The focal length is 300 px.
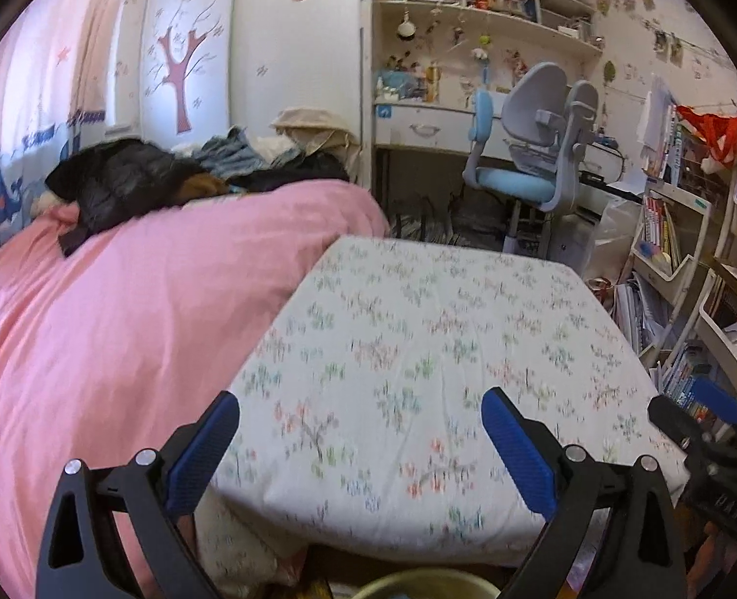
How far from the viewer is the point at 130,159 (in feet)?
2.231

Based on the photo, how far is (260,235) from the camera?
46.5 centimetres

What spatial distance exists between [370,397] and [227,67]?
1.500 metres

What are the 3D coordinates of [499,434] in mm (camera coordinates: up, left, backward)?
(-48, -47, -92)

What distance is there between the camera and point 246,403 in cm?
23.8

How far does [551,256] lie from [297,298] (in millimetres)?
1271

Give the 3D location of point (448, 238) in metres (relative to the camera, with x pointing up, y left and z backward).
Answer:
(0.328, -0.431, -1.558)

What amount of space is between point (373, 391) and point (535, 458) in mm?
206

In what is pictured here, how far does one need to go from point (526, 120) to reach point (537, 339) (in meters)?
0.772

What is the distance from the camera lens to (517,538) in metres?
0.148

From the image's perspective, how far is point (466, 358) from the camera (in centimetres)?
30.8

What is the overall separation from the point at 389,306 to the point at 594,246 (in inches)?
35.38

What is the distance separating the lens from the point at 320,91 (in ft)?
3.366

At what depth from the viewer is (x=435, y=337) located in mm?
336

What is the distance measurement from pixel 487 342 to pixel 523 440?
27.2 centimetres

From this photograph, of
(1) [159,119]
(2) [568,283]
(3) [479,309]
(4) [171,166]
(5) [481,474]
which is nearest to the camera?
(5) [481,474]

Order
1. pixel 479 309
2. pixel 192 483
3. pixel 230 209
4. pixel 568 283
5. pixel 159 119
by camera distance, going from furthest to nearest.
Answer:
pixel 159 119
pixel 230 209
pixel 568 283
pixel 479 309
pixel 192 483

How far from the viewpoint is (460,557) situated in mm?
158

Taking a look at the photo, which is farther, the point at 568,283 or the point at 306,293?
the point at 568,283

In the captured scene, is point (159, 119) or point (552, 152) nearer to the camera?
point (552, 152)

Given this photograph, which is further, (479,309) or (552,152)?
(552,152)

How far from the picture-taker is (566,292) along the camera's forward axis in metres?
0.438

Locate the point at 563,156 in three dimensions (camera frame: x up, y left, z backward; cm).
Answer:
(44.2, -59.7, -69.9)
